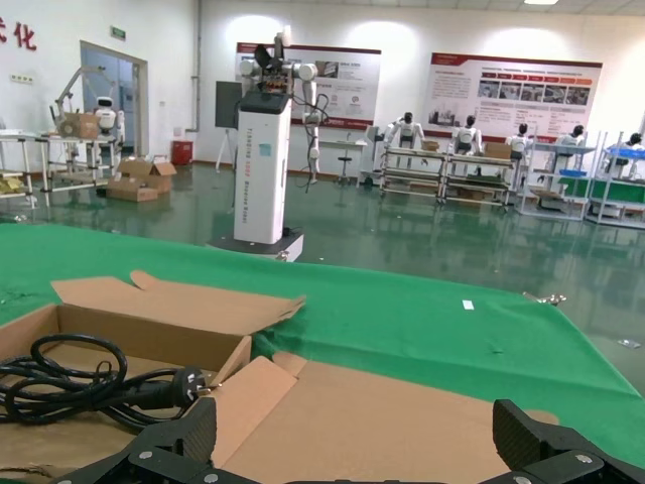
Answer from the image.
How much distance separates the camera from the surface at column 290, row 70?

around 251.9 centimeters

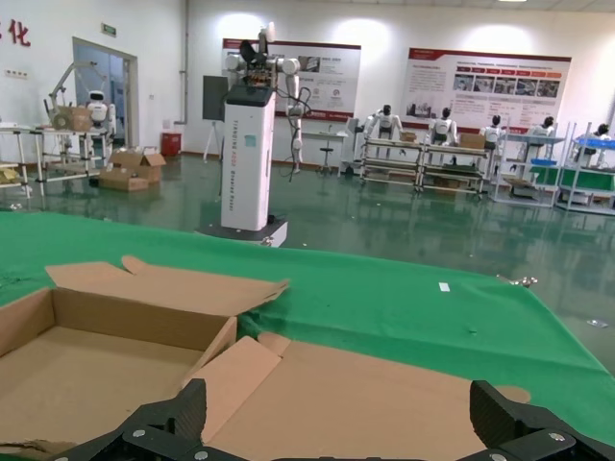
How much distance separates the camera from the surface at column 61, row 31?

around 484.0 centimeters

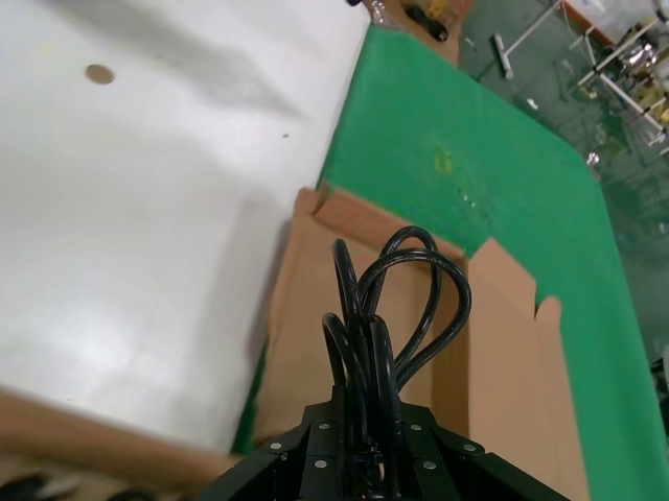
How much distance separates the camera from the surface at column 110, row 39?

around 44.7 centimeters

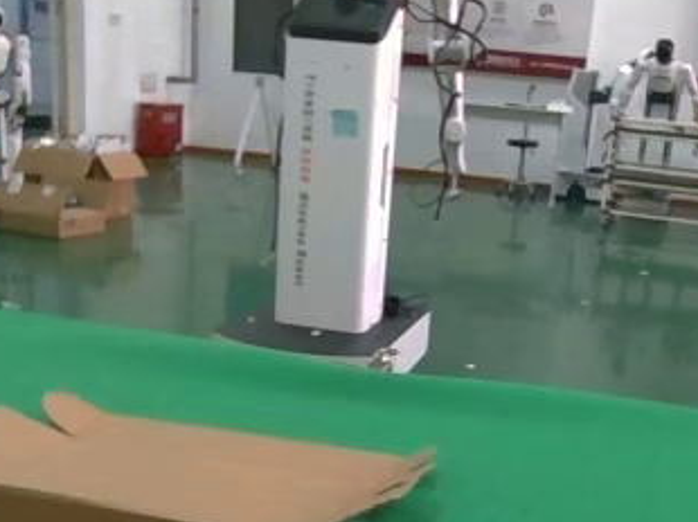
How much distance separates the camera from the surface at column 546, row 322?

around 377.2 centimeters

